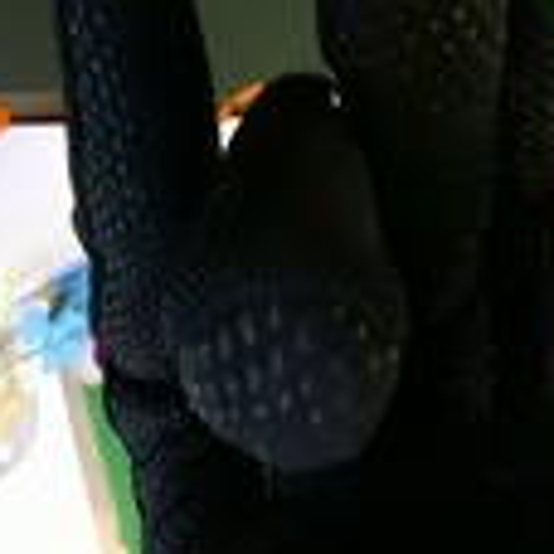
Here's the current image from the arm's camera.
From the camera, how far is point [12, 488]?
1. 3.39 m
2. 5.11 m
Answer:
1
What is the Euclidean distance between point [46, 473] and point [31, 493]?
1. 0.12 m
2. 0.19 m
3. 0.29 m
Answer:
1
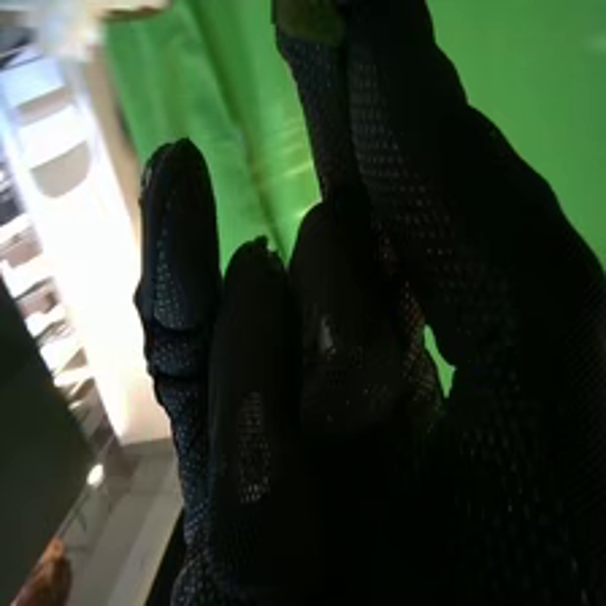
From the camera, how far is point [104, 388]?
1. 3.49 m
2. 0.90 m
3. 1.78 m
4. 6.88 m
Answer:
1
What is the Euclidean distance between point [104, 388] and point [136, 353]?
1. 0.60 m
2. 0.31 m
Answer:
1
